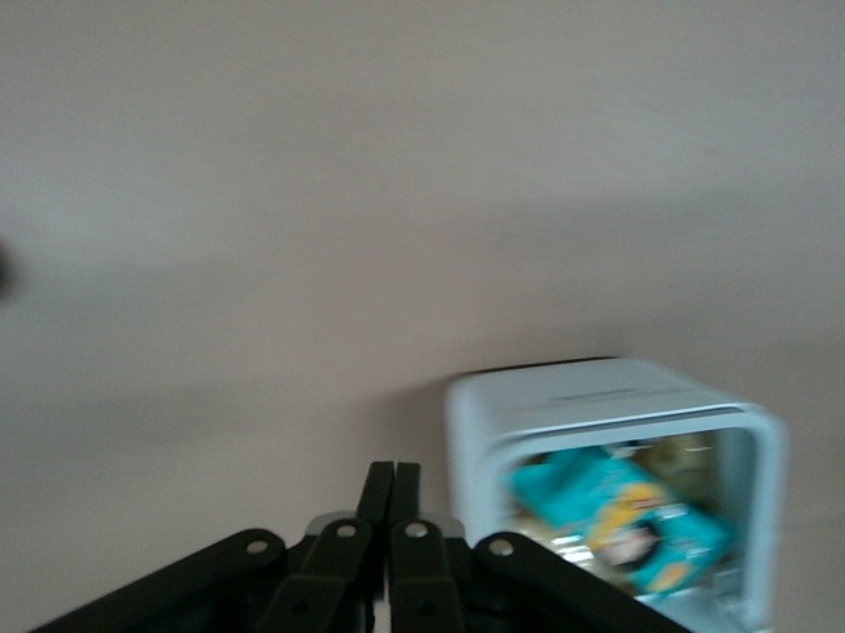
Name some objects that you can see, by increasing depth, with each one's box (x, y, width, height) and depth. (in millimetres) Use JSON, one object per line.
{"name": "teal snack bag", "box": [510, 447, 220, 146], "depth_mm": 248}
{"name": "light blue plastic bin", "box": [446, 359, 340, 274], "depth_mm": 250}

